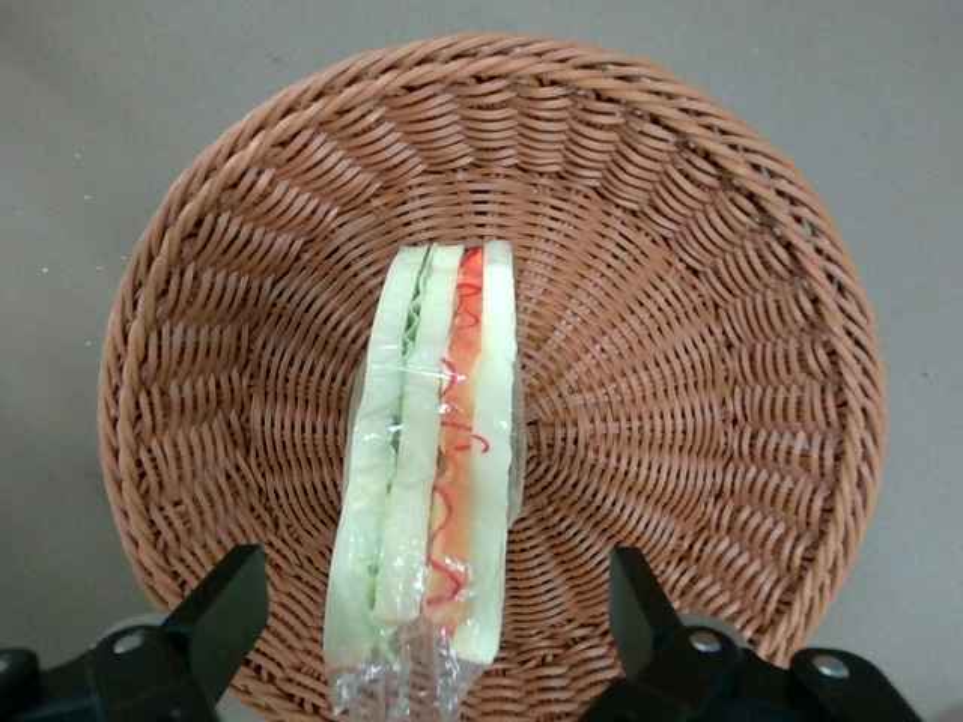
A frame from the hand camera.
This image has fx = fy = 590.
> If I want the fingers aimed exactly at the basket at (x=707, y=414), how do I shift them without going forward, in centimeters? A rough figure will do.
right by 11 centimetres; up by 2 centimetres
> How much reach is still needed along the approach axis to get level with the basket at (x=707, y=414), in centimeters? A rough figure will do.
10 centimetres
